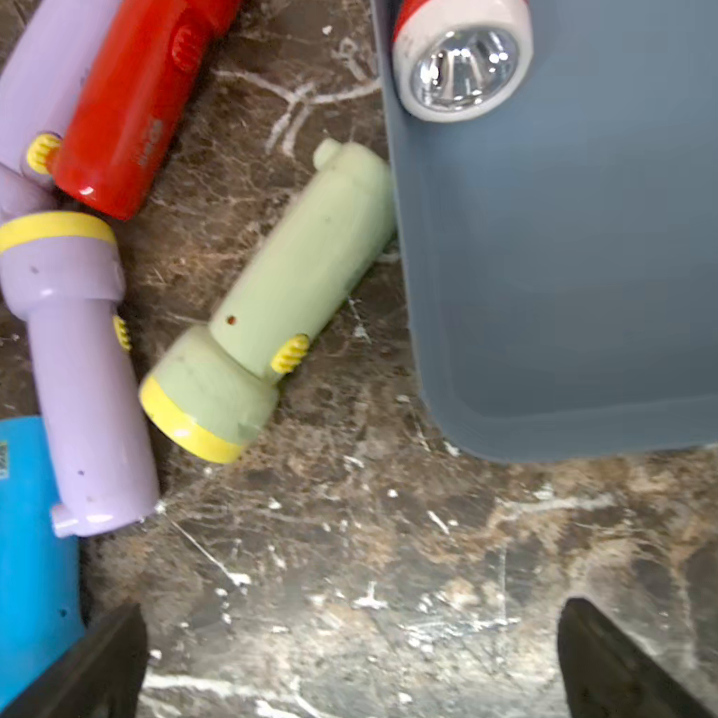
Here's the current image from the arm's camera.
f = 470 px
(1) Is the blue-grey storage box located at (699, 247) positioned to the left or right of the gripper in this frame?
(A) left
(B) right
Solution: B
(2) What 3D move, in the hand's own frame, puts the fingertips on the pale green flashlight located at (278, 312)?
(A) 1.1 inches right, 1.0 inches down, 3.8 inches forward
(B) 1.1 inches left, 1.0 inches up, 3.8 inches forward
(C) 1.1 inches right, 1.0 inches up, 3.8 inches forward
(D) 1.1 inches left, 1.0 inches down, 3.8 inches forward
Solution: B
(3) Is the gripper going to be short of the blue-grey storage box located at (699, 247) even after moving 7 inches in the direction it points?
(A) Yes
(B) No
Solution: B
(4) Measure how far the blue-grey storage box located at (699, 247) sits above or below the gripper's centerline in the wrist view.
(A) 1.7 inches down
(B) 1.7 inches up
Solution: B
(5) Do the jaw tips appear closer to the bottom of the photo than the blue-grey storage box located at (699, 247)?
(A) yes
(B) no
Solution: A
